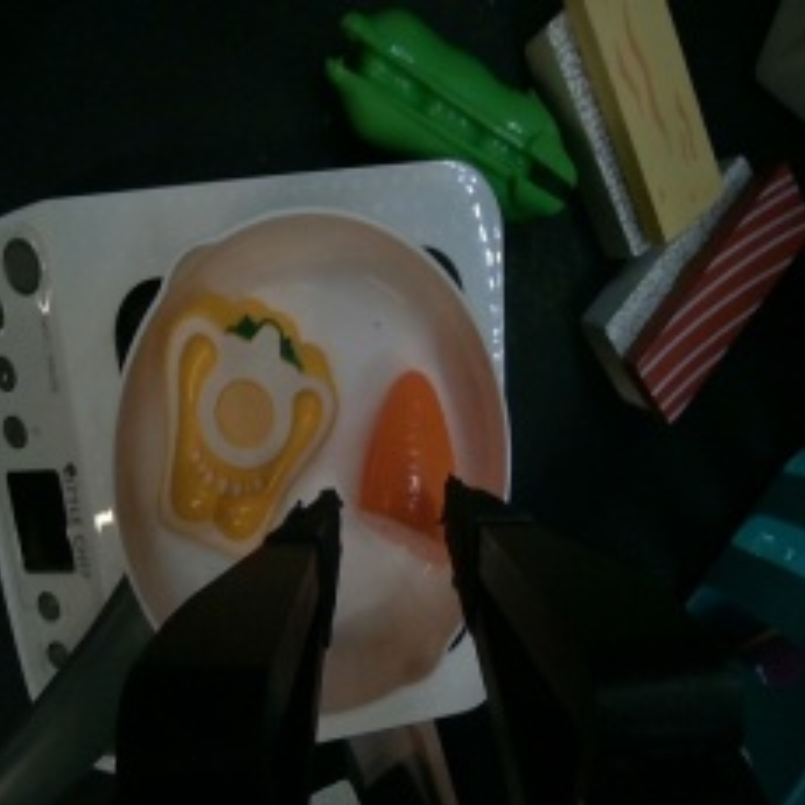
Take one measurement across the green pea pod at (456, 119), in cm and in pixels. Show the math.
Physical size ≈ 7.9 cm
Edge pixels: (351, 52), (563, 188)
Size in pixels = √((563 - 351)² + (188 - 52)²) = 252 px
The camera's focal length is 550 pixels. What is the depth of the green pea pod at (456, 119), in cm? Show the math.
Depth = focal length × physical size / size in pixels = 550 × 7.9 / 252 = 17.2 cm
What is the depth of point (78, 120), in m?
0.185
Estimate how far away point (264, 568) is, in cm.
10.1
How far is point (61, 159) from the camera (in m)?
0.186
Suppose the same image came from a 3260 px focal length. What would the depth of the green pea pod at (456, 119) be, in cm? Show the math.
Depth = focal length × physical size / size in pixels = 3260 × 7.9 / 252 = 102.2 cm
